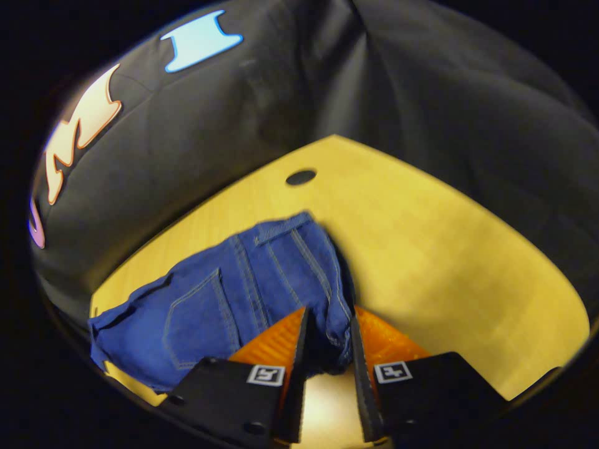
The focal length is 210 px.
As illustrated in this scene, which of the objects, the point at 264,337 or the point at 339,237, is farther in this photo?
the point at 339,237

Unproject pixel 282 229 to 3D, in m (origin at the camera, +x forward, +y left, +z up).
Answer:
(0.193, 0.016, -0.006)

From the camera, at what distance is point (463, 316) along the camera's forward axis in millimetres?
101

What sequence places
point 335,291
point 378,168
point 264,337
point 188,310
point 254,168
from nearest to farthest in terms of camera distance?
point 264,337 < point 335,291 < point 188,310 < point 378,168 < point 254,168

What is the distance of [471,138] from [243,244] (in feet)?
1.912

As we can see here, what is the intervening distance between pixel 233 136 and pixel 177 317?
382 mm

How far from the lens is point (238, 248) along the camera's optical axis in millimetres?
201

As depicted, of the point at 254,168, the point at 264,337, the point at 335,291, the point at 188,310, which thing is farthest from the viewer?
the point at 254,168

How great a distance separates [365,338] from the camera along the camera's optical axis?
84mm

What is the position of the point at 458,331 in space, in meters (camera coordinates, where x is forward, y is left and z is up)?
(0.094, -0.119, -0.096)

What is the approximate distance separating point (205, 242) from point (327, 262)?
0.233m

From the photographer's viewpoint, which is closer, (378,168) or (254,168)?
(378,168)

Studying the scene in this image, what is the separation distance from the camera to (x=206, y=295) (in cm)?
17.6

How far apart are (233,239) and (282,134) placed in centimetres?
32.7

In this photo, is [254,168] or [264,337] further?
[254,168]

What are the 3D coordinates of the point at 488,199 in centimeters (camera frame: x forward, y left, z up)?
(34.1, -48.9, 8.1)

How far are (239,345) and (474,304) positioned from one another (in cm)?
19.8

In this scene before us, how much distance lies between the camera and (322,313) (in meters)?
0.127

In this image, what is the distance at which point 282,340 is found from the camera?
89mm

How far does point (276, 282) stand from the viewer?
16.1 cm

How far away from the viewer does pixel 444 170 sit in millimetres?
443

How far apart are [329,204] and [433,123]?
1.561 feet

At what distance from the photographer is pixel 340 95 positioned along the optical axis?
0.402 meters
